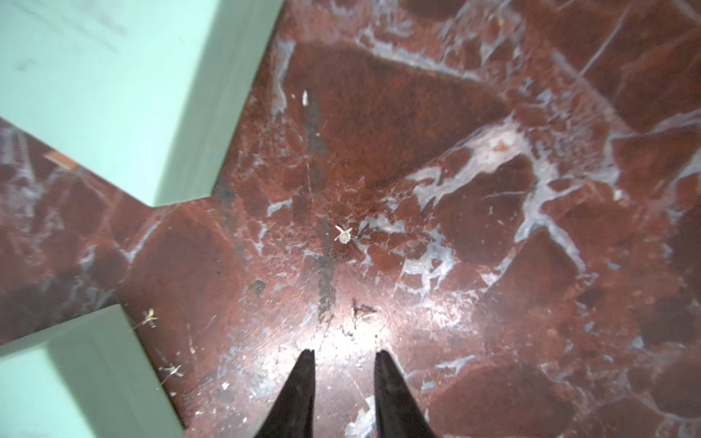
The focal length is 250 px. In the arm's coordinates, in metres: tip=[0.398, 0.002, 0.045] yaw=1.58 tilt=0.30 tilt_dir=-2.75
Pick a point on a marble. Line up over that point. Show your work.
Marble: at (487, 133)
Spot straight below the gripper: (352, 308)
Offset right in the picture ≈ 0.059 m
Offset up in the picture ≈ 0.083 m
Picture right, in the arm's axes = (cos(yaw), sin(yaw)) = (cos(1.58), sin(1.58)) = (-0.009, 1.000)
Picture up, in the arm's axes = (-sin(yaw), cos(yaw)) = (-1.000, -0.009)
Move = offset right × picture right + offset up × picture up = 0.059 × (-0.009, 1.000) + 0.083 × (-1.000, -0.009) = (-0.084, 0.058) m
Target = tip + move = (0.398, 0.002) + (-0.084, 0.058) = (0.314, 0.060) m
Length of the move = √((-0.084)² + 0.058²) = 0.102 m
Lined up already (within 0.02 m)? 0.102 ≥ 0.02, so no
